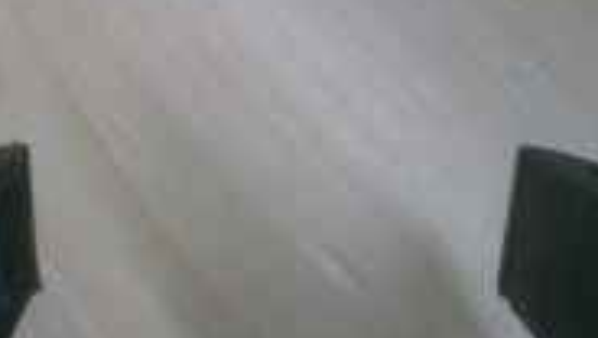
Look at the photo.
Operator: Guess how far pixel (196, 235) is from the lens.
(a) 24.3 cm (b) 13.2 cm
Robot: (b)
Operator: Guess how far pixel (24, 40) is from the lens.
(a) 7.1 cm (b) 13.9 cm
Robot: (b)
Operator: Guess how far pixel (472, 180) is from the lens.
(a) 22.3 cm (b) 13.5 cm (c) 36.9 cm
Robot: (b)
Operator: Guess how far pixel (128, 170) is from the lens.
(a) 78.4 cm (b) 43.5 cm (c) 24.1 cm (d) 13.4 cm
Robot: (d)
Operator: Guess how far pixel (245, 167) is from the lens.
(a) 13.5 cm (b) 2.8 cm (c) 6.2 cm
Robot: (a)
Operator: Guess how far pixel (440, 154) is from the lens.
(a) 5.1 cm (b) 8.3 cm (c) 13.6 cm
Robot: (c)
